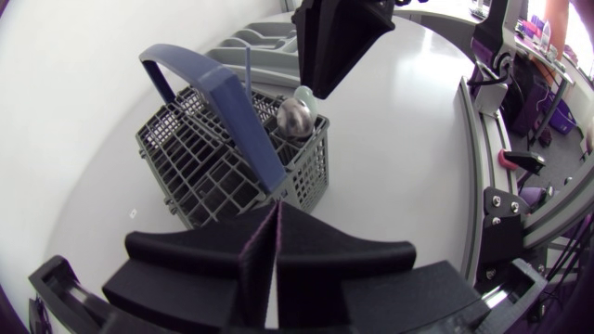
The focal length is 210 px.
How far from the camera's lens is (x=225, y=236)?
0.053 meters

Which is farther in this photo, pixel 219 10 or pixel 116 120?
pixel 219 10

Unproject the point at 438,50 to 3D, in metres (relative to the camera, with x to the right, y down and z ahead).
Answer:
(0.440, -0.295, 0.447)

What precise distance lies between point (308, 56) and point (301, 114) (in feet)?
0.171

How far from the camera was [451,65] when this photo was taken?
0.396 meters

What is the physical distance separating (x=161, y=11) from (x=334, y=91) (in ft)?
2.245

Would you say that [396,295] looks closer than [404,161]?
Yes

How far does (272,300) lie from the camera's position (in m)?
0.194

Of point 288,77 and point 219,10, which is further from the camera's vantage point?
point 219,10

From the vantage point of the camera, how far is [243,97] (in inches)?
4.13

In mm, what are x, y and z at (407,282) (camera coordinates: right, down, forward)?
(26, 29, 34)

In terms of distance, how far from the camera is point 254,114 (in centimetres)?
11.4

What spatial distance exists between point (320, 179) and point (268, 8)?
1.218 meters

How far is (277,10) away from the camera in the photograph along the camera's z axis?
112.9cm

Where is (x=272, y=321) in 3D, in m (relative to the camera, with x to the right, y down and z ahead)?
(-0.018, 0.190, 0.178)

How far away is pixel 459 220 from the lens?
0.199 metres

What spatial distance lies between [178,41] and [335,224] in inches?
32.11

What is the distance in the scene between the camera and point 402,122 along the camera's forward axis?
31.5 cm

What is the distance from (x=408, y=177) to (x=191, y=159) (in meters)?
0.271

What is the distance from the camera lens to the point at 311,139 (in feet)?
0.571

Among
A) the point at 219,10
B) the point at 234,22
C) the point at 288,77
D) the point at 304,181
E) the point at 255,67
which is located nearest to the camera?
the point at 304,181

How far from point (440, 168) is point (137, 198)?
525 mm

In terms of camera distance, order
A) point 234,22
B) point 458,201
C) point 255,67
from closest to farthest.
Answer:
point 458,201, point 255,67, point 234,22
